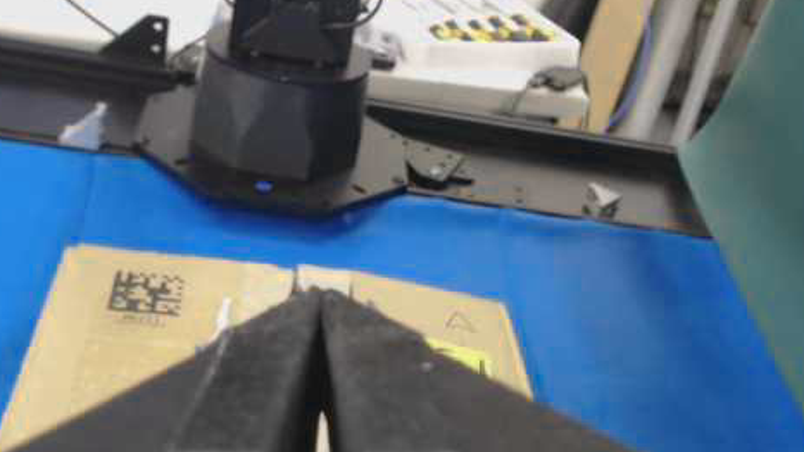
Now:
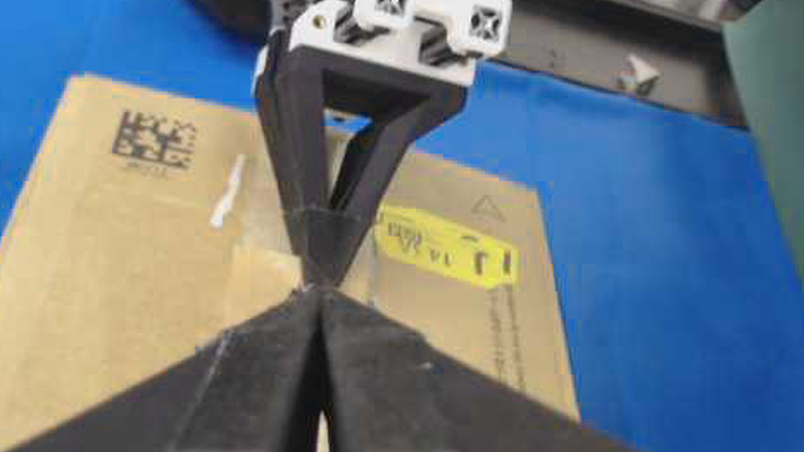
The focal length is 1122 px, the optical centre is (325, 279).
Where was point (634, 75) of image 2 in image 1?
[596, 200]
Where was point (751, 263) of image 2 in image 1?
[729, 358]
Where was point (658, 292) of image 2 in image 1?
[642, 394]
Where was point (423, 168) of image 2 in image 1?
[397, 292]
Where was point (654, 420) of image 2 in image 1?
out of view
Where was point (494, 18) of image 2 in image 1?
moved
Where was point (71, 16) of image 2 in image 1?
[64, 204]
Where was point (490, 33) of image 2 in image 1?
moved
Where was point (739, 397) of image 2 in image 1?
out of view
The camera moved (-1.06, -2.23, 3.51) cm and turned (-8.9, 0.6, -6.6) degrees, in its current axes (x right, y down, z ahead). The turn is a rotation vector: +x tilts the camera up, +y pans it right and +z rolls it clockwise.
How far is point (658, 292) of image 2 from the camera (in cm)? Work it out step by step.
Match in image 1: (642, 394)
Lens distortion: small
Without the rotation = (642, 394) rotated by (8.9, -0.6, 6.6) degrees = (622, 254)
Shift in y = 254 − 292 = -38 px
Pixels from centre = 254 − 279 = -25 px
Depth = (focal length × move down − pixels from centre × move ahead) ÷ shift = (1122 × (-2.23) − (-25) × 3.51) ÷ (-38) = (-2502.06 − (-87.75)) ÷ (-38) = -2414.31 ÷ (-38) = 63.5 cm
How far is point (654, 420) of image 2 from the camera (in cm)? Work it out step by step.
Match in image 1: out of view, so can't triangulate
Estimated depth ≈ 56.4 cm
